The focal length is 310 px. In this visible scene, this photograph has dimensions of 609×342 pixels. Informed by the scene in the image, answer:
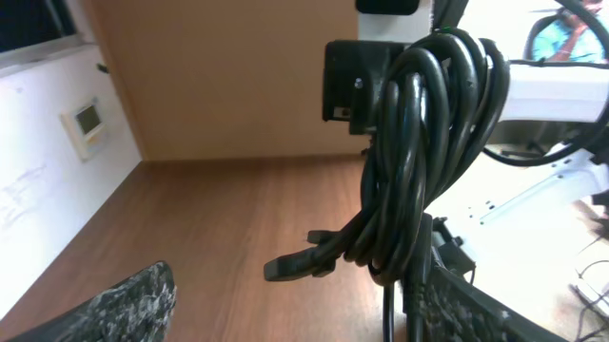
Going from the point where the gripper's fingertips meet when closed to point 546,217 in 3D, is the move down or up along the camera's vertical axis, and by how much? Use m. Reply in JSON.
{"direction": "down", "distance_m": 0.027}

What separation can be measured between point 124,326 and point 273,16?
86.7 cm

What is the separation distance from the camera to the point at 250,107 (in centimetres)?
94.0

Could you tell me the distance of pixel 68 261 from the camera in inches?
26.04

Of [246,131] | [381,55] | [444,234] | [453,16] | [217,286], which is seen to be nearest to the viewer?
[381,55]

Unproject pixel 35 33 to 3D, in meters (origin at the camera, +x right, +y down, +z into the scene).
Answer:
(-0.629, -0.323, 0.715)

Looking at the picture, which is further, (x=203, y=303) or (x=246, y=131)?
(x=246, y=131)

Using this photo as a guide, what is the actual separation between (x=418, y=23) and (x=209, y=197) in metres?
0.738

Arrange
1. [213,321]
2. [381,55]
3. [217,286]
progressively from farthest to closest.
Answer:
[217,286]
[213,321]
[381,55]

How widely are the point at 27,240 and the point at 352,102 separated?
0.722 m

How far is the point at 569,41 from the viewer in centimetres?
196.5

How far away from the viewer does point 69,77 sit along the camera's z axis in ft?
2.395

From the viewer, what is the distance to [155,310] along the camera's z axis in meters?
0.083

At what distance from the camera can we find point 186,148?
1013 mm

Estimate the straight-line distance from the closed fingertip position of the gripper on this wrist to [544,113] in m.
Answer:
0.357

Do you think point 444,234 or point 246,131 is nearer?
point 444,234

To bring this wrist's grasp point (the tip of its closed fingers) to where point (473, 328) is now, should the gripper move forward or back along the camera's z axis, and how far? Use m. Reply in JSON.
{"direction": "back", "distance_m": 0.022}

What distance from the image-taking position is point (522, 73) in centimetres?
30.8

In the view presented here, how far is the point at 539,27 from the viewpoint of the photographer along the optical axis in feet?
6.940

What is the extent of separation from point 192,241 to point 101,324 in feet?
2.260

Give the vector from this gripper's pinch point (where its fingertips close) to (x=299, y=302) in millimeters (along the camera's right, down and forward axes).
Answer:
(-10, 204, 464)

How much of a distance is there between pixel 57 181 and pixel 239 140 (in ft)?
1.576

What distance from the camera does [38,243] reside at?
2.063ft

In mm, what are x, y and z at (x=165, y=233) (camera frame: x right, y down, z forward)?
(-331, 145, 727)

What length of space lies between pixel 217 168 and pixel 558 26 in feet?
7.952

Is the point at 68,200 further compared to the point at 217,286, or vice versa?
the point at 68,200

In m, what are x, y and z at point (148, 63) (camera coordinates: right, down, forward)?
(-0.444, -0.309, 0.873)
